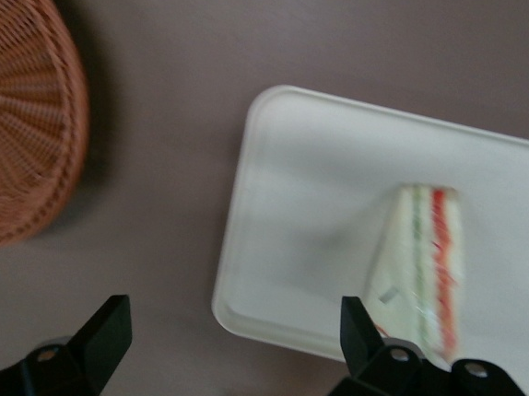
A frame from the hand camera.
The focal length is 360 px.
> How far must the arm move sideways so the gripper is aligned with the cream tray at (317, 181)? I need it in mm. Format: JSON Use signs: + is right.
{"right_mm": 62}
> How far must the arm move sideways so the gripper is aligned with the sandwich at (423, 264)? I need it in mm. Format: JSON Use signs: + is right.
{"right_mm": 146}
> How far must the arm move sideways so the gripper is aligned with the reddish-brown wicker basket at (14, 107)? I need it in mm. Format: JSON Count right as positive.
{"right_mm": -221}
> Up or down, in the image from the gripper's camera, to point the fingers at the reddish-brown wicker basket at (14, 107)? Format: JSON
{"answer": "up"}
> If I want the jaws centered on the cream tray at (317, 181) vertically in the wrist view, how far up or down do I go? I need it in mm. Format: JSON Count down as positive.
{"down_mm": -28}
